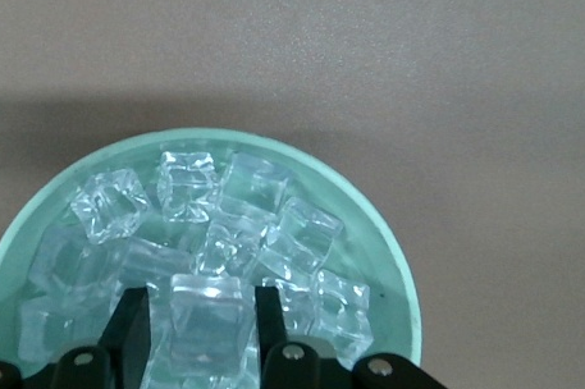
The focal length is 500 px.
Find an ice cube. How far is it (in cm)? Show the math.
Location: (110, 205)
Endpoints: (81, 220), (142, 189)
Size in the image = √((142 − 81)² + (220 − 189)²) = 68 px
Actual size ≈ 2.3 cm
Distance from the camera = focal length × actual size ÷ size in the image = 500 × 2.3 ÷ 68 = 16.9 cm
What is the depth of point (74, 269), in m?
0.164
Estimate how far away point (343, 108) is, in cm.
19.3
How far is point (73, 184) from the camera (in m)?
0.155
